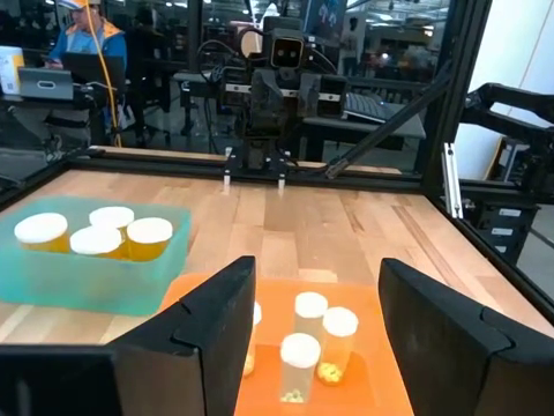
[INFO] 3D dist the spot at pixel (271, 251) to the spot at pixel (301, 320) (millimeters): 215
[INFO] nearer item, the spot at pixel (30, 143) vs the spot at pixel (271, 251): spot at pixel (271, 251)
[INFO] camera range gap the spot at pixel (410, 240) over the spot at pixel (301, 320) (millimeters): 276
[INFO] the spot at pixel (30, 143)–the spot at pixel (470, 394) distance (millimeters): 4259
